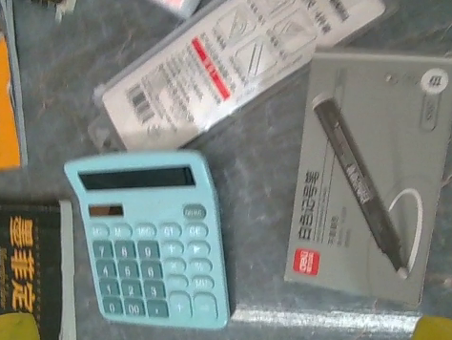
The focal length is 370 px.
[request] With a horizontal ruler's zero at the left edge of the photo, which has the larger reading, the grey pen pack seen at (373, 180) or the teal calculator seen at (154, 238)?
[reply] the grey pen pack
[request] Would pulling the grey pen pack seen at (373, 180) toward the teal calculator seen at (154, 238) mean dragging it to the left in the image?
[reply] yes
